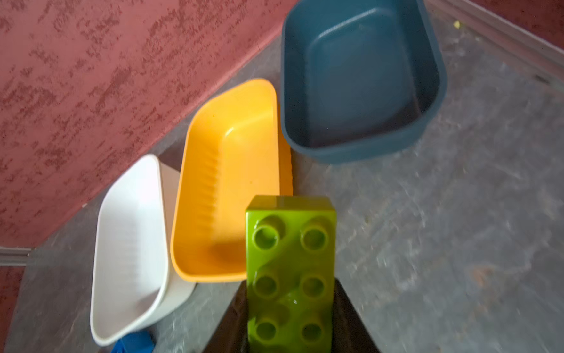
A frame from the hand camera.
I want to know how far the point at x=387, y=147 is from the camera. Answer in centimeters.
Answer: About 21.6 centimeters.
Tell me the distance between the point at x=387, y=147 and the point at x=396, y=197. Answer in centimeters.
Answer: approx 5.6 centimeters
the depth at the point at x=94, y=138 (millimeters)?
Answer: 486 millimeters from the camera.
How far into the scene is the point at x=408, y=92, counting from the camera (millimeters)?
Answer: The depth is 254 millimeters.
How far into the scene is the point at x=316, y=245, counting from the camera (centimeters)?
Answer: Roughly 7.6 centimeters.
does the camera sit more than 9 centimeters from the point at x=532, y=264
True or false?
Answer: true
